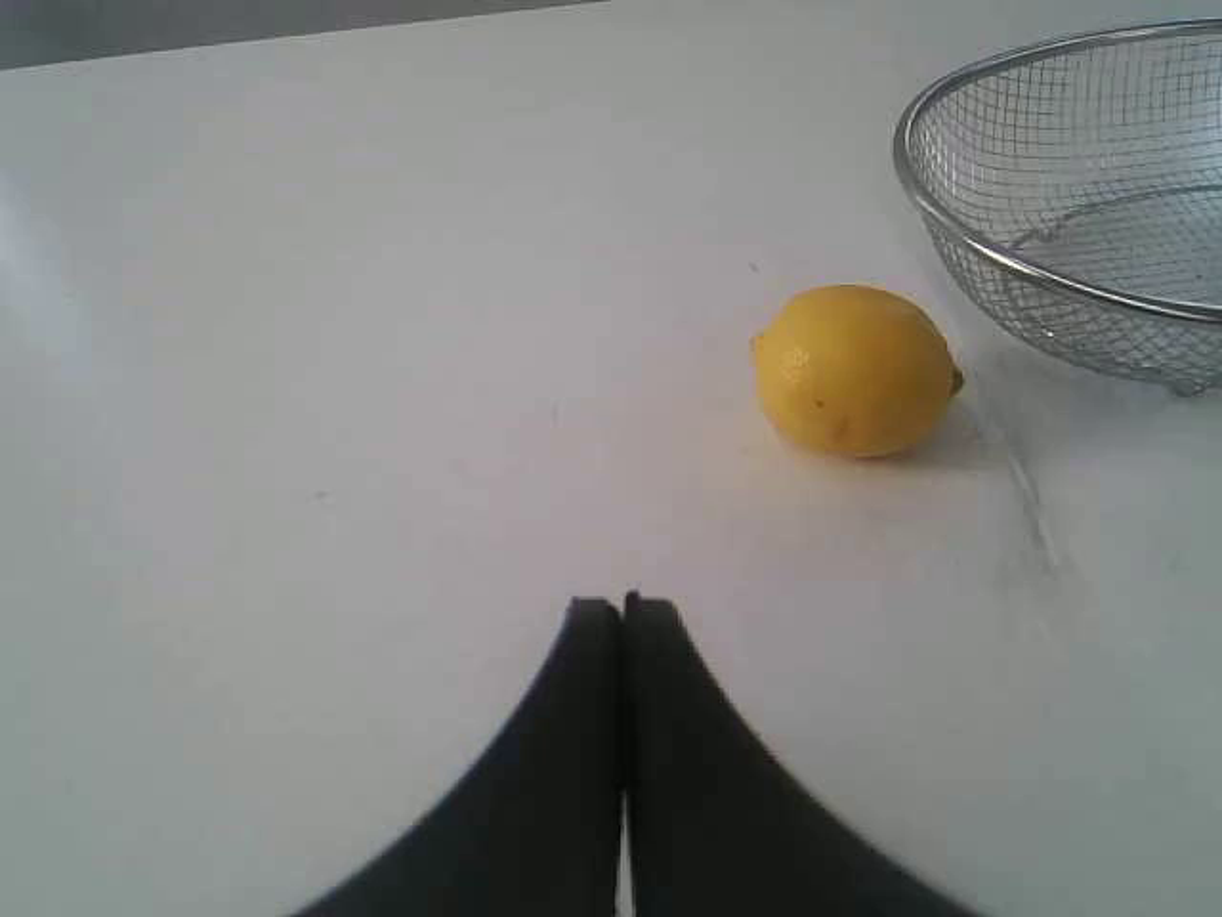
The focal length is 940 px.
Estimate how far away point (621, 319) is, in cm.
38.2
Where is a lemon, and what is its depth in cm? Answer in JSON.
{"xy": [856, 369], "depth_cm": 27.8}
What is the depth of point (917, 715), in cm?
24.3
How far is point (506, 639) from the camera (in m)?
0.27
